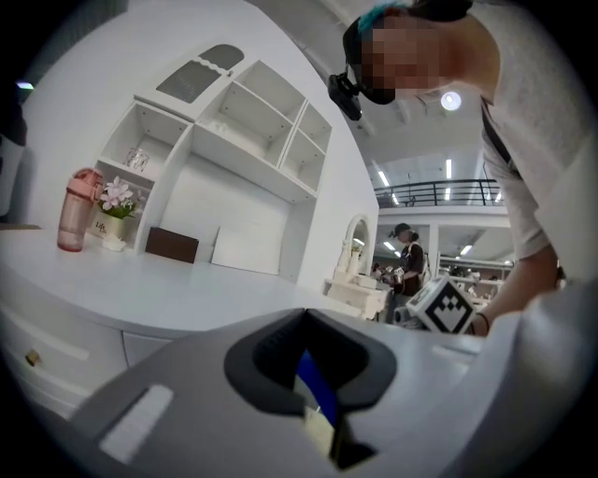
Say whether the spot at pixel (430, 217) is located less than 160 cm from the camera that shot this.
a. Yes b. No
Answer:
b.
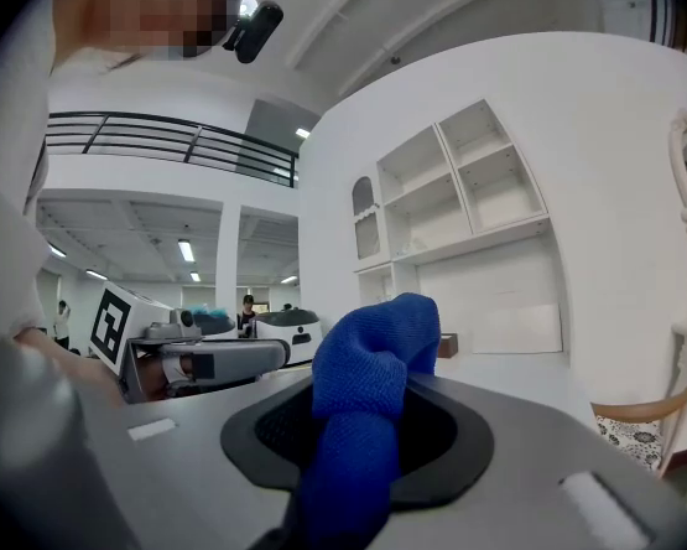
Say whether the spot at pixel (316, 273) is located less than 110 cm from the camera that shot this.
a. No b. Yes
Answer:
a.
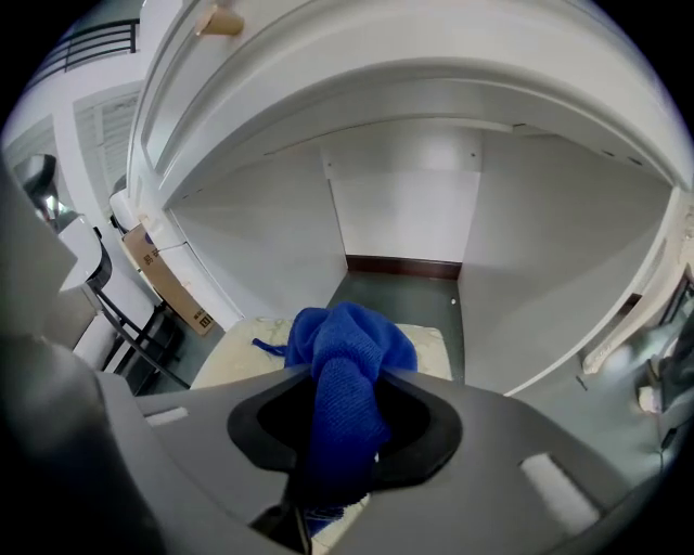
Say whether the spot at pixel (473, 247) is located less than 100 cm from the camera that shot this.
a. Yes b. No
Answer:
a.
